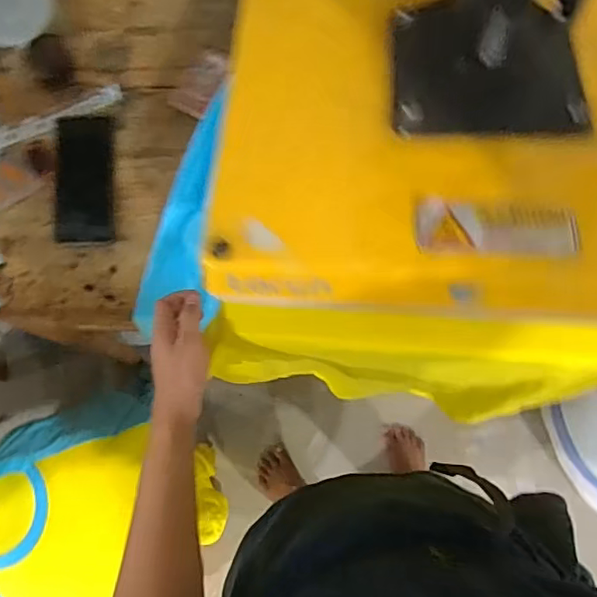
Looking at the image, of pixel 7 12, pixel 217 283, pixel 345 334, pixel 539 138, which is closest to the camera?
pixel 217 283

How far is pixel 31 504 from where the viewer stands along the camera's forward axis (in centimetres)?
84.4

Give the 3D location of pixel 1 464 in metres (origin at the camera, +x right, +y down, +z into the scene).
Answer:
(-0.502, 0.281, 0.841)

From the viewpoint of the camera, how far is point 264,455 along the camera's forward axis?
4.516 ft

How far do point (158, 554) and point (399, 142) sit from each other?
0.365 metres

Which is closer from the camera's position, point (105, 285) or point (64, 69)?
point (105, 285)

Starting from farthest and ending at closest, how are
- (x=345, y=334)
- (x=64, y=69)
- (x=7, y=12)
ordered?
1. (x=64, y=69)
2. (x=7, y=12)
3. (x=345, y=334)

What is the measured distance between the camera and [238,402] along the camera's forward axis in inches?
55.15

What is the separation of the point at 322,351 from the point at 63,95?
492 millimetres

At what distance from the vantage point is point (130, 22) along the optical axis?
2.523 ft

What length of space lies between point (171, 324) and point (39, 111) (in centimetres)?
40.1

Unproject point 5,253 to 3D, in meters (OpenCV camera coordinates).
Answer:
(-0.370, -0.052, 0.664)

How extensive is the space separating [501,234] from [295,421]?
1.104 meters

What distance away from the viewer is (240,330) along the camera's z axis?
525mm

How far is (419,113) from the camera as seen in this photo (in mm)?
433

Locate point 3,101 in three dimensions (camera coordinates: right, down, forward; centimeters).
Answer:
(-38.5, -24.7, 71.2)

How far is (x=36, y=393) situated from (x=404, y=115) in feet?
4.556

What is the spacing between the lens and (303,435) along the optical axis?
1408mm

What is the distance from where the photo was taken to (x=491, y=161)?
415 mm

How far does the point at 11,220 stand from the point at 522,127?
56.5 centimetres

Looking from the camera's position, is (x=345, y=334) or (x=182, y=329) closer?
(x=182, y=329)

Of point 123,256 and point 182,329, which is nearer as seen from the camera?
point 182,329

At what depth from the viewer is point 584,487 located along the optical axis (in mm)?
1327
